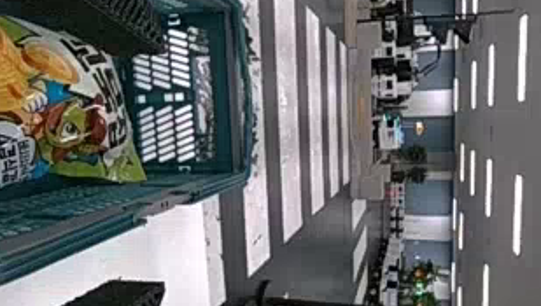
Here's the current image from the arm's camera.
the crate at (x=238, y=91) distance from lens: 43.3 centimeters
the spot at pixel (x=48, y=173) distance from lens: 38.3 centimeters
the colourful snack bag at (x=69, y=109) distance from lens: 32.0 centimeters
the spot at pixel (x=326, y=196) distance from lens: 475.9 centimeters
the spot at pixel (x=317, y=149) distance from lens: 439.1 centimeters
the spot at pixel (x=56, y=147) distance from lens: 32.7 centimeters
